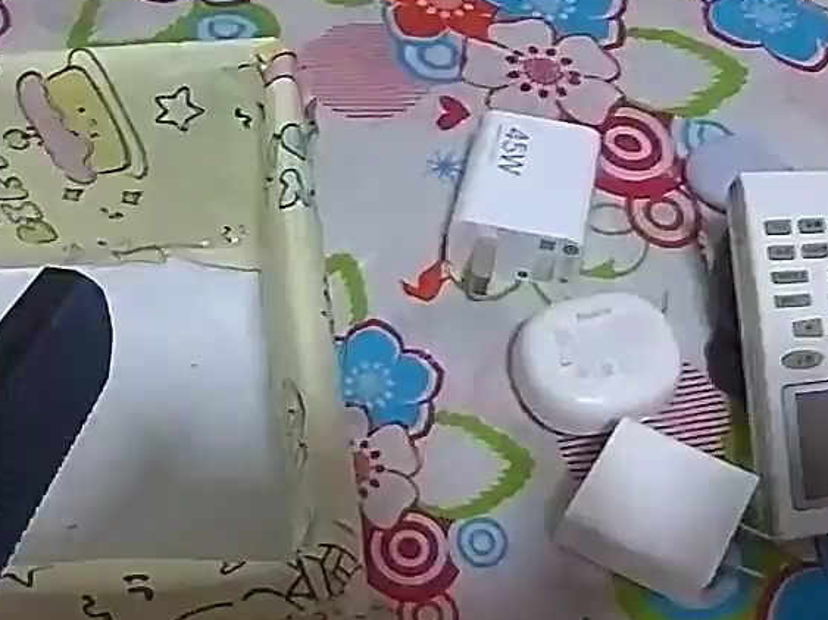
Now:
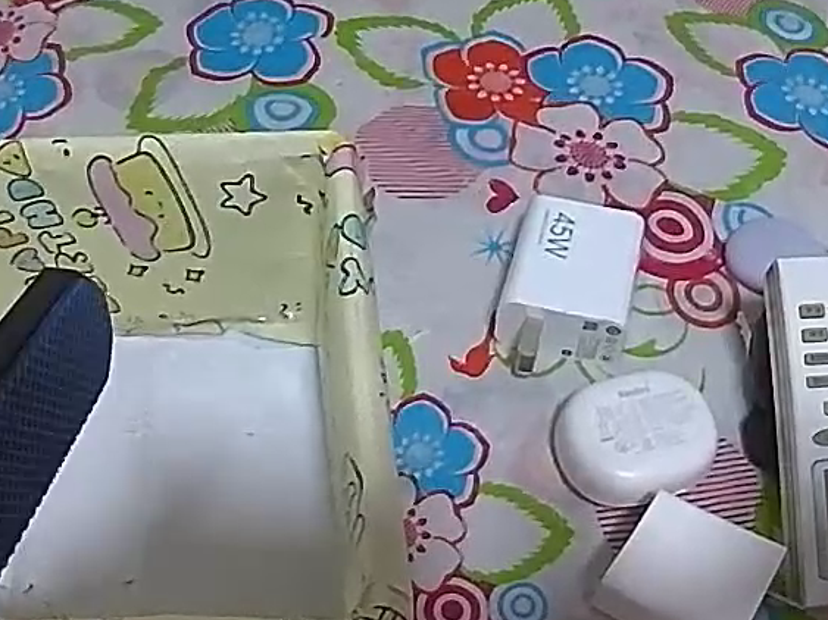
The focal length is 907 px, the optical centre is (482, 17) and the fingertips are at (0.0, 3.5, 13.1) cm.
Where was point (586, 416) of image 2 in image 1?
[544, 340]
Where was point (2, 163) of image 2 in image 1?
out of view
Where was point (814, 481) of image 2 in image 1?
[784, 406]
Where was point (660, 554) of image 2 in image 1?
[627, 488]
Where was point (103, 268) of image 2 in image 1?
[38, 193]
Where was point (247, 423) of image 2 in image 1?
[189, 354]
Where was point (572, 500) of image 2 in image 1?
[532, 429]
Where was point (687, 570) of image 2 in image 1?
[656, 505]
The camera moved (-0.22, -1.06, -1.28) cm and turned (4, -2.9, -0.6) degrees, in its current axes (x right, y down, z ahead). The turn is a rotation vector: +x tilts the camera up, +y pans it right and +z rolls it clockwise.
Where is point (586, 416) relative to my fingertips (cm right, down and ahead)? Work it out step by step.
Same point in image 1: (544, 340)
Lens distortion: too large to triangulate
Estimated depth ≈ 27.1 cm
Right of the camera ≈ 3.3 cm
Down from the camera ≈ 12.9 cm
Offset = (right, down, depth) - fingertips = (3.3, 12.9, 27.1) - (0.0, 3.5, 13.1) = (3.3, 9.4, 14.0) cm
Between the fingers? no
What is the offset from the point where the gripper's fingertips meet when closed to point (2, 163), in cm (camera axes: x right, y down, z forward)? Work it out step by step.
Same point in image 1: out of view, so can't triangulate
Estimated depth ≈ 24.2 cm
Right of the camera ≈ -14.4 cm
Down from the camera ≈ 4.4 cm
Offset = (right, down, depth) - fingertips = (-14.4, 4.4, 24.2) - (0.0, 3.5, 13.1) = (-14.4, 0.9, 11.1) cm
Between the fingers? no
